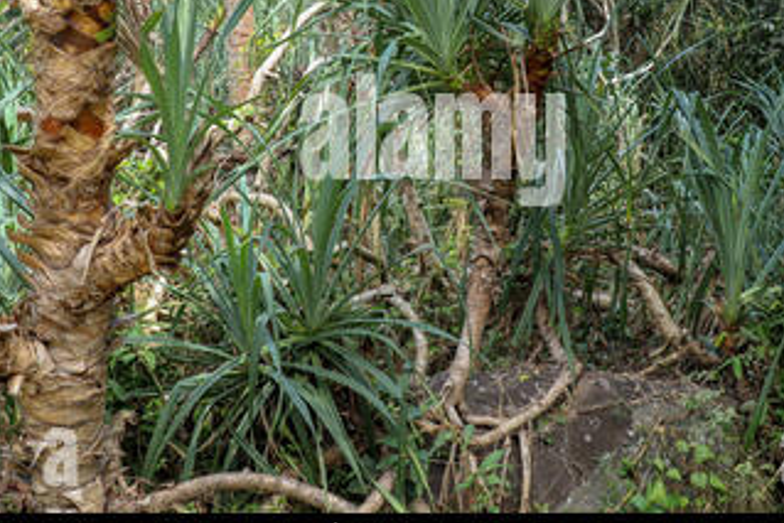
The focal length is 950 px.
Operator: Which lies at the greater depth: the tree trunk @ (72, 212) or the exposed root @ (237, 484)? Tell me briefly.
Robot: Farther: the exposed root
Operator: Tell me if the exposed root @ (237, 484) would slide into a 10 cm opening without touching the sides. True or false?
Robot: True.
